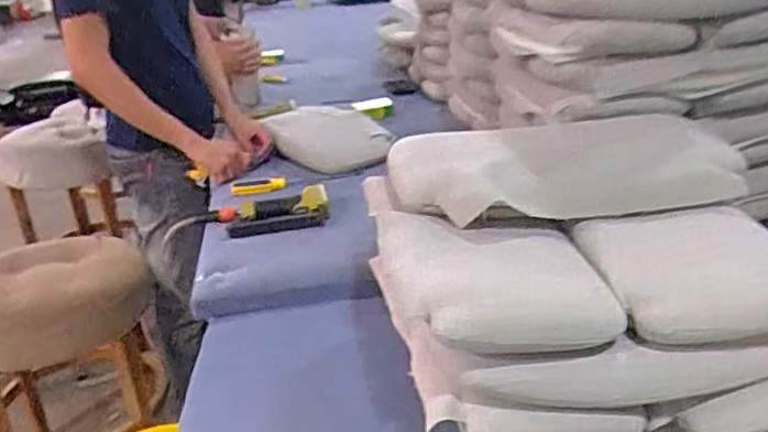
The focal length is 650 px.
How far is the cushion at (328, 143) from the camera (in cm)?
161.9
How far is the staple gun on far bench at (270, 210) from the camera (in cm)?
125.6
